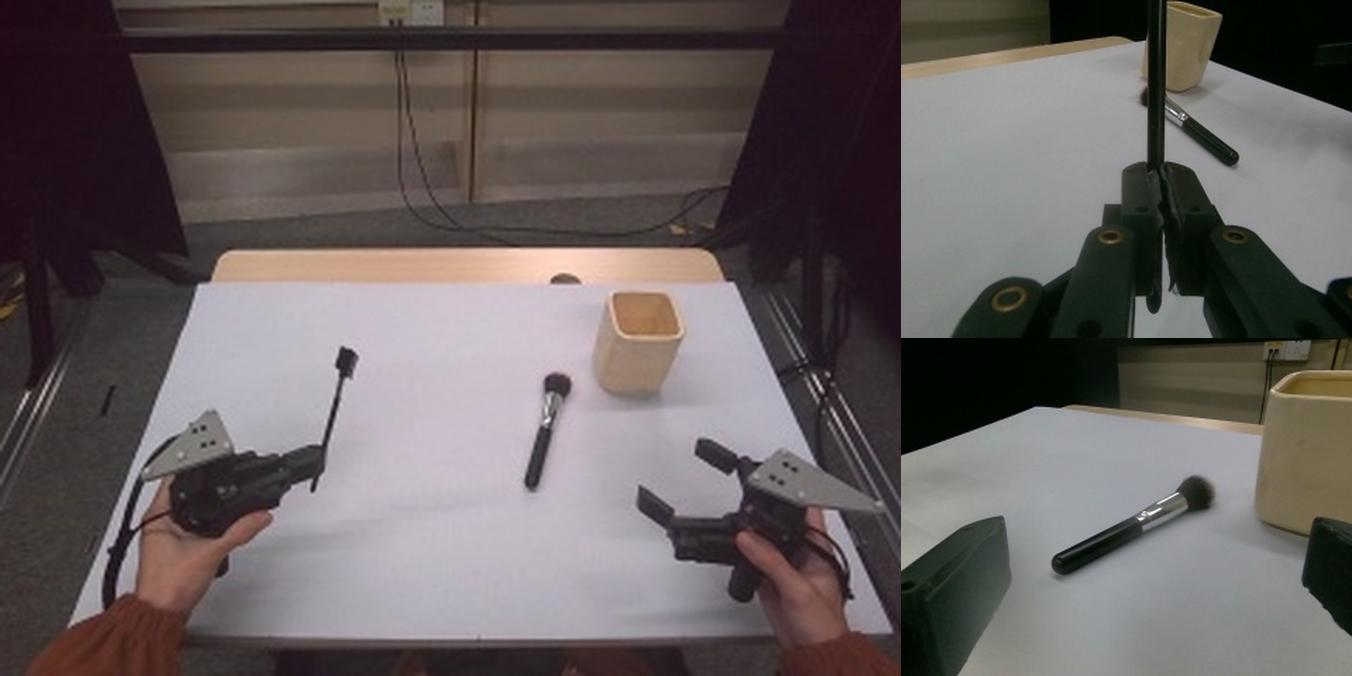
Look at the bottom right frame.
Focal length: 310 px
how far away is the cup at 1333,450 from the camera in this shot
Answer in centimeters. 19.3 centimeters
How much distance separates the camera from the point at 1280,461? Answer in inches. 8.6 inches
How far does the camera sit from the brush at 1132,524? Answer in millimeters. 257 millimeters
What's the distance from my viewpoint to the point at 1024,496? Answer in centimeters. 34.9 centimeters
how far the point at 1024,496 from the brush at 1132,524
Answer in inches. 6.1 inches
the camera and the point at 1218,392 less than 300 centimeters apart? Yes
